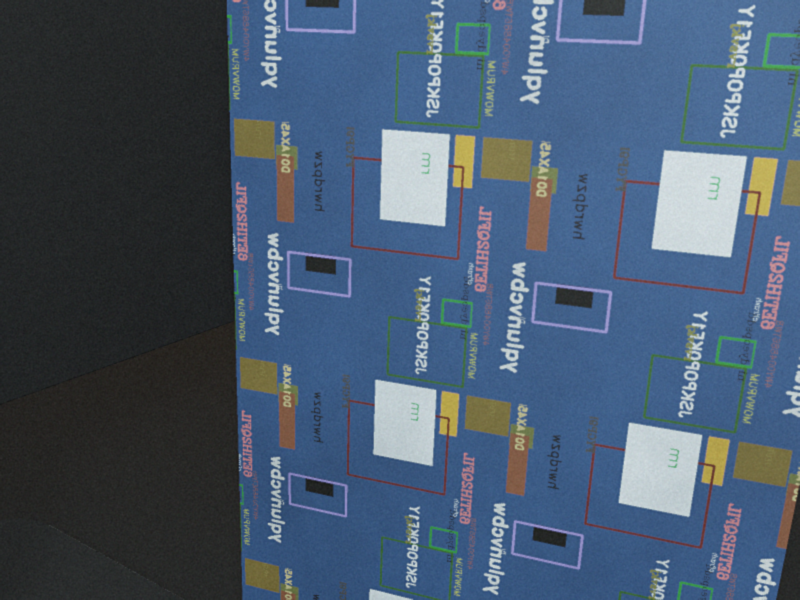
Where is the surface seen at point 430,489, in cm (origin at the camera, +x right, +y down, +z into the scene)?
(1.0, 6.4, 28.5)

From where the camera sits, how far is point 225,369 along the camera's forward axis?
642 mm

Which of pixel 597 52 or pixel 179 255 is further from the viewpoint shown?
pixel 179 255

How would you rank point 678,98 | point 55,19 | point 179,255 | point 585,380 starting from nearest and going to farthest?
point 678,98, point 585,380, point 55,19, point 179,255

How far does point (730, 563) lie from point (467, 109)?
159mm

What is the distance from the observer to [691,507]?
0.257m

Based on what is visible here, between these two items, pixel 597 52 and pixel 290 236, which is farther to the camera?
pixel 290 236

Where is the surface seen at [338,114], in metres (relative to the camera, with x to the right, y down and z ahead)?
(-0.019, -0.057, 0.259)

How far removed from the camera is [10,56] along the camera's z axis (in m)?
0.292

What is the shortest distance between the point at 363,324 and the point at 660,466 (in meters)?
0.103

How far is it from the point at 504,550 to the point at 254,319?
0.378 ft

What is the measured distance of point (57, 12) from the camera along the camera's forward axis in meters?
0.303

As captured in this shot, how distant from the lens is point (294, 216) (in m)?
0.273

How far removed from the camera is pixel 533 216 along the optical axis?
24.8 cm

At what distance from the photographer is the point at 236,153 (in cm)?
27.4

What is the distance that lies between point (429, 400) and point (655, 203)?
0.095 metres

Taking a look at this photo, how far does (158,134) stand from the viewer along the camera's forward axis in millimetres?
352

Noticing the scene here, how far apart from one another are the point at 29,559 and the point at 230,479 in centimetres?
12.2

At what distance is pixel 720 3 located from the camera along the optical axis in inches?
8.52

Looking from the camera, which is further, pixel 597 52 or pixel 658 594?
pixel 658 594

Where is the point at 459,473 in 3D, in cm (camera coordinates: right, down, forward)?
(2.0, 5.8, 28.0)

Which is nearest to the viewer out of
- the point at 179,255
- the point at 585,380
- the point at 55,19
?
the point at 585,380

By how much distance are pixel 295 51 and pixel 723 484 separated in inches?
7.23
